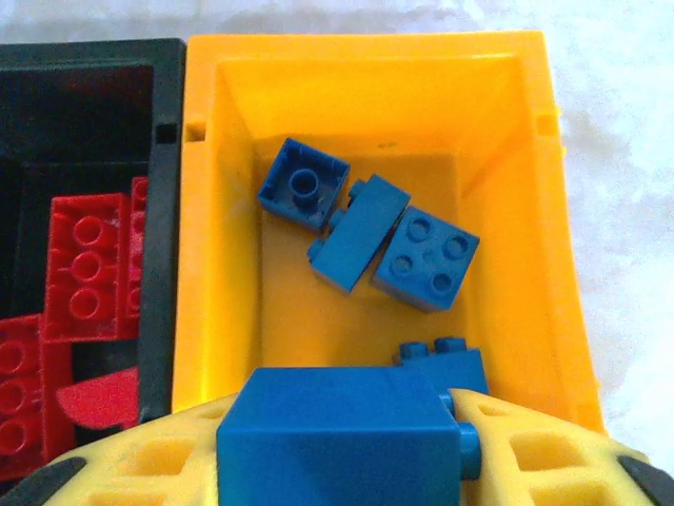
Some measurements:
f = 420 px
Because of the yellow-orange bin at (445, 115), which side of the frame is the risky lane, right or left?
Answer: right
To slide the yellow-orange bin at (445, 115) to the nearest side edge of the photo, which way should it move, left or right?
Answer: right
